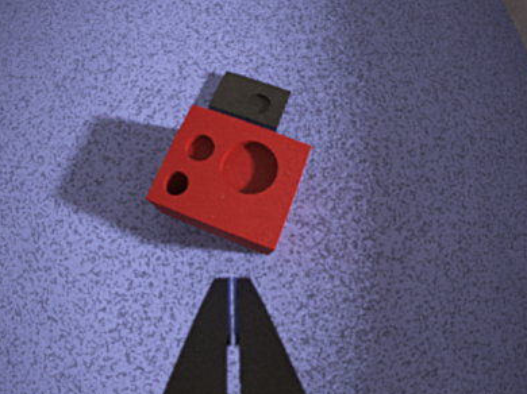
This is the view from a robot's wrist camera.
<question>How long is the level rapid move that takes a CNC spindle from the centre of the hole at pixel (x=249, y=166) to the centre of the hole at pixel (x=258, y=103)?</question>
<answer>91mm</answer>
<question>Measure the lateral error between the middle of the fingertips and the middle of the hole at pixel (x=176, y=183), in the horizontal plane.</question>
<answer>91mm</answer>
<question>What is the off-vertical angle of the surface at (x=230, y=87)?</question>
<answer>90 degrees</answer>
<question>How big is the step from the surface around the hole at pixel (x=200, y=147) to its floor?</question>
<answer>10mm</answer>
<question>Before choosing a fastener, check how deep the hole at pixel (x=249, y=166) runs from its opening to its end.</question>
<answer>11mm</answer>
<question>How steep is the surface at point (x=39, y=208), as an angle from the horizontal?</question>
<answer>0 degrees</answer>
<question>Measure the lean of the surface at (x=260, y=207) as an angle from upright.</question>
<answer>90 degrees</answer>
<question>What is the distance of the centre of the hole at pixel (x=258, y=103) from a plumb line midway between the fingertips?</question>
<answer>182mm</answer>
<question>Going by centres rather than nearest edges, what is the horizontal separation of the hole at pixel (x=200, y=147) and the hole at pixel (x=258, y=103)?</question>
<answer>91mm</answer>
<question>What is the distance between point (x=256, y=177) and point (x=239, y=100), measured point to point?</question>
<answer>108mm</answer>
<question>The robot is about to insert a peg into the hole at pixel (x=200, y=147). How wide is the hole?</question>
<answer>25mm</answer>
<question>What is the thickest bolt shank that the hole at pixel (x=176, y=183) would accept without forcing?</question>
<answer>21mm</answer>
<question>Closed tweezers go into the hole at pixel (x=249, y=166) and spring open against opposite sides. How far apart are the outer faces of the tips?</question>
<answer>47mm</answer>
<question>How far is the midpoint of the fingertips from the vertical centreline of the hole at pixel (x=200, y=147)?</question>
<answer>112mm</answer>
